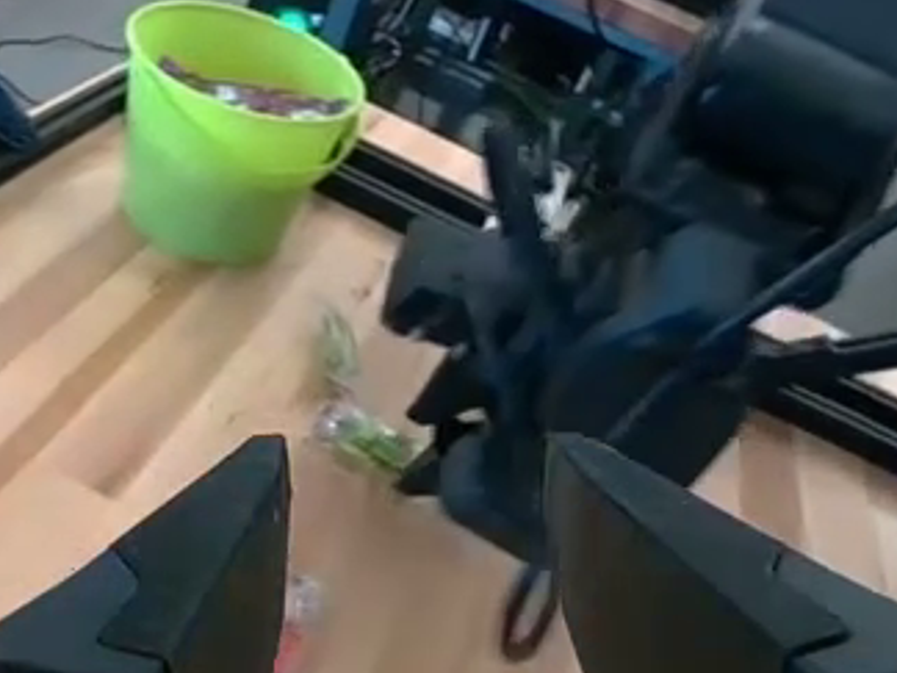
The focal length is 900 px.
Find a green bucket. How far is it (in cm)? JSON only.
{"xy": [225, 164], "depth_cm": 50.5}
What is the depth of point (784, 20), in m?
0.293
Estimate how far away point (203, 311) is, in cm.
52.7
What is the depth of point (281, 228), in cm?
56.6
